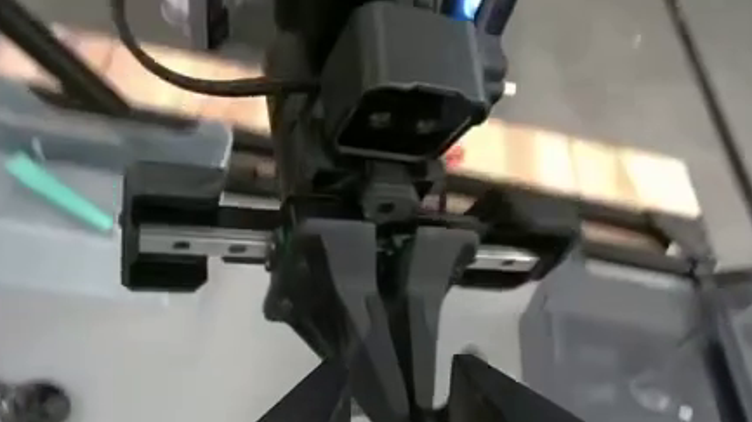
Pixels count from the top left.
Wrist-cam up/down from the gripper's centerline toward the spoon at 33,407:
down
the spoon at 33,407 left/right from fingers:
22.4 centimetres to the left
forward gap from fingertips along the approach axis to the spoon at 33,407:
21.9 centimetres
